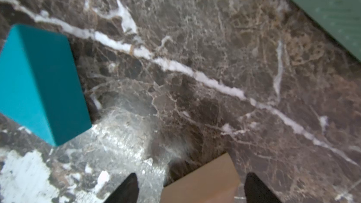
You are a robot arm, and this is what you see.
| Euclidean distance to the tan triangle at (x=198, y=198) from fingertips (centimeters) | 0.9 |
